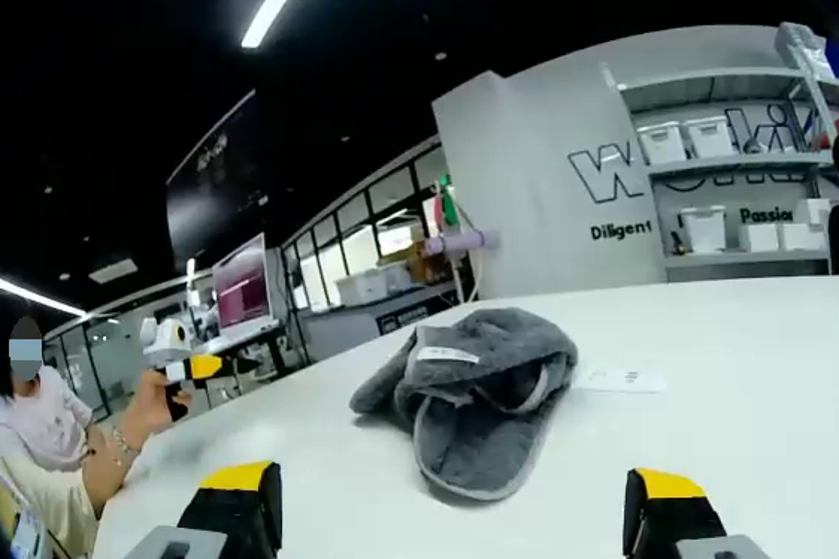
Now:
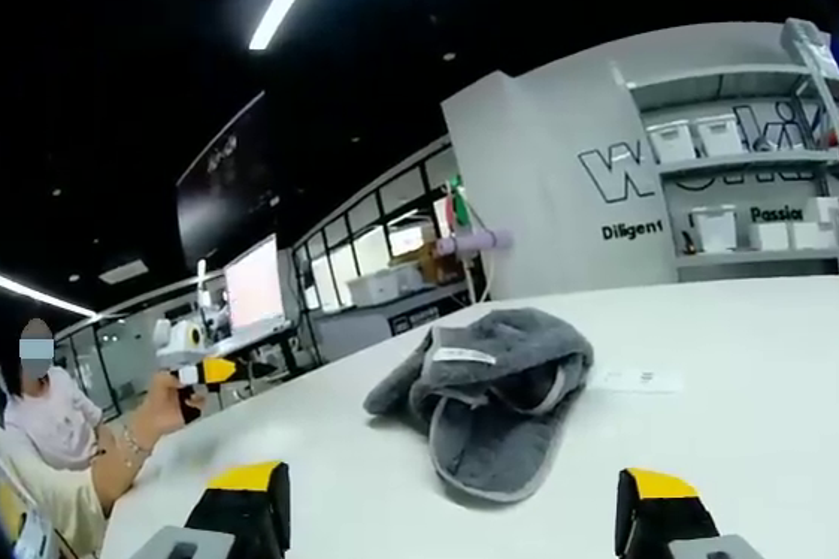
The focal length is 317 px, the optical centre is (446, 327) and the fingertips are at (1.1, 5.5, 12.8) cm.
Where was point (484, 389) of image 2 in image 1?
[468, 388]
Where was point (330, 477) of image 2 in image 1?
[317, 476]
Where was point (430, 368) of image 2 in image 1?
[414, 367]
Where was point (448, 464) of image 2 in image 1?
[432, 462]
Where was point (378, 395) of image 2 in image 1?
[364, 394]
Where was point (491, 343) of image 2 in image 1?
[475, 342]
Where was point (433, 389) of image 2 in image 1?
[417, 388]
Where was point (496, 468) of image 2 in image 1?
[480, 466]
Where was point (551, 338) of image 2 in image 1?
[535, 337]
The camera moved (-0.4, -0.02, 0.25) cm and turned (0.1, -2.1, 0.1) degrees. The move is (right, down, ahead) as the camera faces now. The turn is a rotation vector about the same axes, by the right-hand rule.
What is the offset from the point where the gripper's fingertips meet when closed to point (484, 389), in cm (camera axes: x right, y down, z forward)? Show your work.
In image 1: (468, 388)
Lens distortion: small
With the camera's turn undone = (468, 388) rotated by (-0.1, 2.1, -0.1) degrees = (480, 389)
Disparity in x = 480 - 484 = -4 px, too small to triangulate
Estimated depth ≈ 30.7 cm
Right of the camera = (x - centre x) · depth / focal length = (484 - 446) · 30.7 / 317 = 3.7 cm
Down from the camera = (y - centre y) · depth / focal length = (389 - 327) · 30.7 / 317 = 6.0 cm
From the fingertips = (right, down, depth) - fingertips = (3.7, 6.0, 30.7) - (1.1, 5.5, 12.8) = (2.6, 0.5, 17.9) cm
Would closing now pinch that exact spot? no
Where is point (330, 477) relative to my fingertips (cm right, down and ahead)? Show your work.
In image 1: (317, 476)
Lens distortion: too large to triangulate
Estimated depth ≈ 27.2 cm
Right of the camera ≈ -11.4 cm
Down from the camera ≈ 14.8 cm
From the fingertips = (right, down, depth) - fingertips = (-11.4, 14.8, 27.2) - (1.1, 5.5, 12.8) = (-12.5, 9.3, 14.4) cm
Would closing now pinch that exact spot? no
